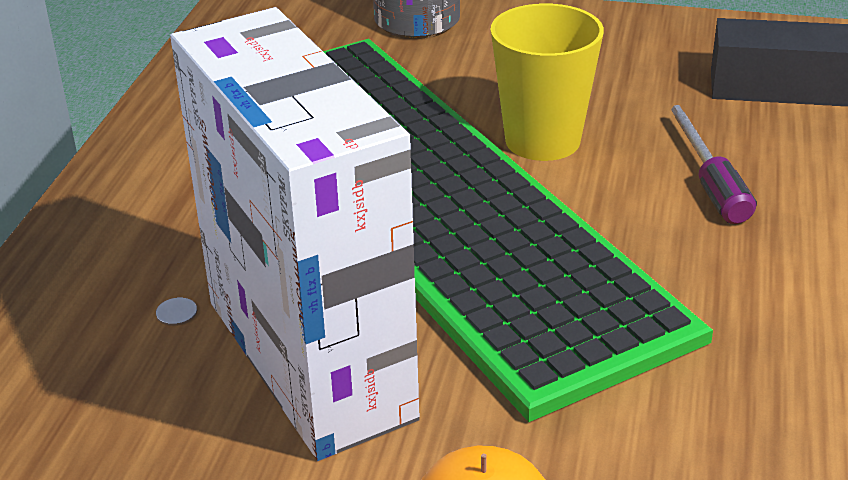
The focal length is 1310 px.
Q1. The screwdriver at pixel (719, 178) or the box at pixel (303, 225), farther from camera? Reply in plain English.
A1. Out of the screwdriver at pixel (719, 178) and the box at pixel (303, 225), the one further from the camera is the screwdriver.

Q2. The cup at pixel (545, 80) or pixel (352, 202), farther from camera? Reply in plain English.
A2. Out of the cup at pixel (545, 80) and pixel (352, 202), the one further from the camera is the cup at pixel (545, 80).

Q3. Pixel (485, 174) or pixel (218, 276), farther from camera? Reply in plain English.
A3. Out of pixel (485, 174) and pixel (218, 276), the one further from the camera is pixel (485, 174).

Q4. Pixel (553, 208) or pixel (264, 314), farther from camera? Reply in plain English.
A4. Out of pixel (553, 208) and pixel (264, 314), the one further from the camera is pixel (553, 208).

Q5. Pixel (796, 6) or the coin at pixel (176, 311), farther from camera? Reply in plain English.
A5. Out of pixel (796, 6) and the coin at pixel (176, 311), the one further from the camera is pixel (796, 6).

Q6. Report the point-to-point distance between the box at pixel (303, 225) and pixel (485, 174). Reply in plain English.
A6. The distance of the box at pixel (303, 225) from pixel (485, 174) is about 30.4 centimetres.

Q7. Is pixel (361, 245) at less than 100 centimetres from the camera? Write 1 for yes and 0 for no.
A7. 1

